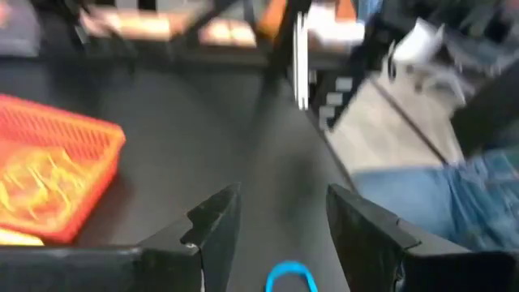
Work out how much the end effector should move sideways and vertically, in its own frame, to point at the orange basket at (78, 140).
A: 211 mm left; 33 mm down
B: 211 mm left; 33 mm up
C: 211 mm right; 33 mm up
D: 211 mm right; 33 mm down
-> A
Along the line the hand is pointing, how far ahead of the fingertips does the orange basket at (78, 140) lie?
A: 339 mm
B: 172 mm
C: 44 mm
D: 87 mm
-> B
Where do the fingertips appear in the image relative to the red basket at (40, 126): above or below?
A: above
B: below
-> B
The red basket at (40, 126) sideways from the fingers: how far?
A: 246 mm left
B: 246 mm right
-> A
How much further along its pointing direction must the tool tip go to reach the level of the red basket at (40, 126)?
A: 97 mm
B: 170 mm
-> B
